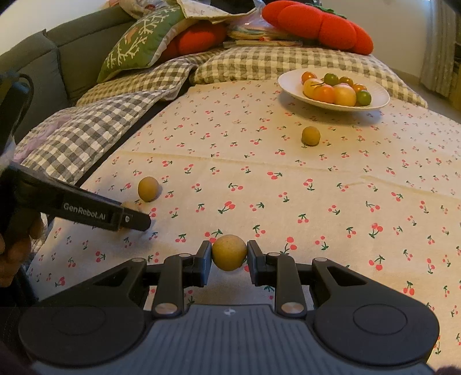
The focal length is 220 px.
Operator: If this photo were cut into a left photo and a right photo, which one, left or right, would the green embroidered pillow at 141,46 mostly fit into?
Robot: Left.
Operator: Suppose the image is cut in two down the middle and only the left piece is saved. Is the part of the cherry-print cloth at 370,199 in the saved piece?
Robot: No.
